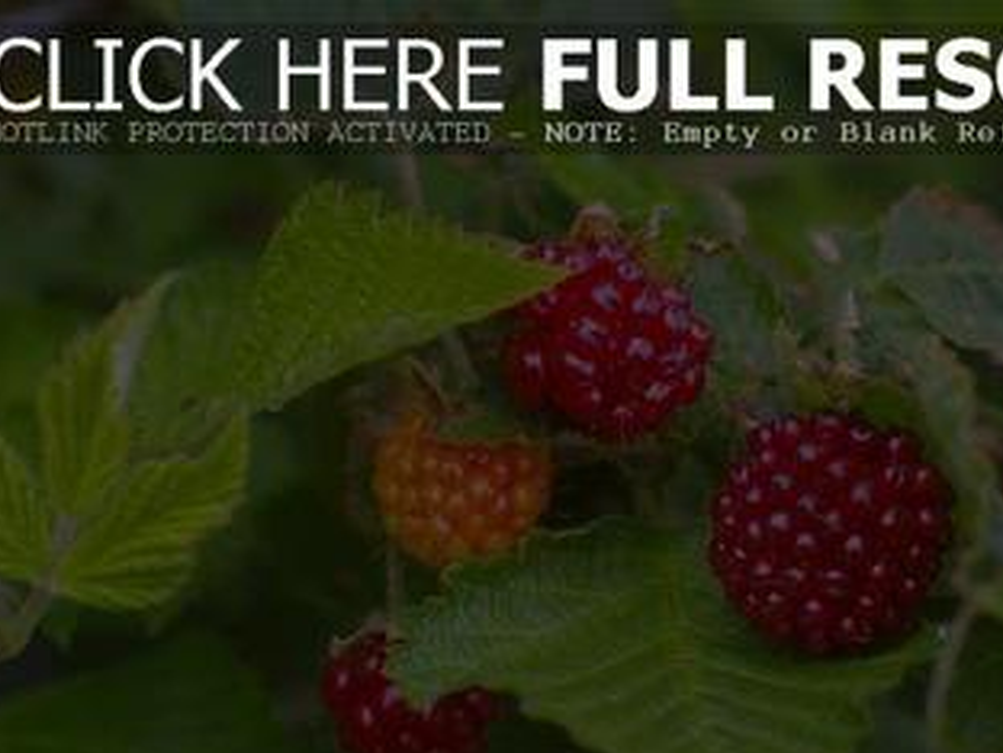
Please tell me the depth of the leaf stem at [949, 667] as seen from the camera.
That's 11 inches.
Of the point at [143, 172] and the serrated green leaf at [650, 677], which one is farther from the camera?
It would be the point at [143, 172].
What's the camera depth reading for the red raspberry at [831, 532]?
I'd estimate 12 inches.
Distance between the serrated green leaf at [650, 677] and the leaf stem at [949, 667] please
It comes to 1 inch.
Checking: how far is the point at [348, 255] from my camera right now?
Its depth is about 12 inches.
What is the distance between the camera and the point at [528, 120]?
13 inches.
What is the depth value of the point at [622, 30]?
About 14 inches from the camera.
